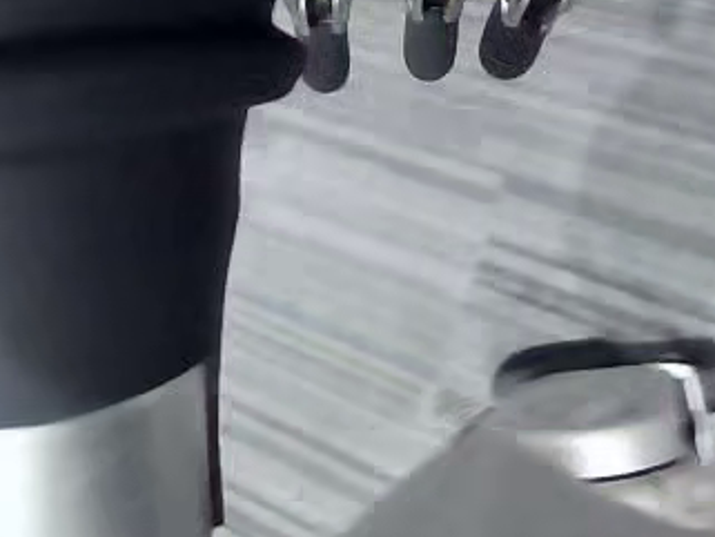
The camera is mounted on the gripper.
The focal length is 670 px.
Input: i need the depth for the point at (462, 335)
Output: approximately 63.3 cm
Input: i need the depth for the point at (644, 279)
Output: approximately 56.8 cm
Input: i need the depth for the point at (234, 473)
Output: approximately 71.6 cm
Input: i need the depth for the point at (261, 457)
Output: approximately 70.6 cm
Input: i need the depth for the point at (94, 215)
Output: approximately 5.8 cm
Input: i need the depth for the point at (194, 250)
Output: approximately 6.7 cm
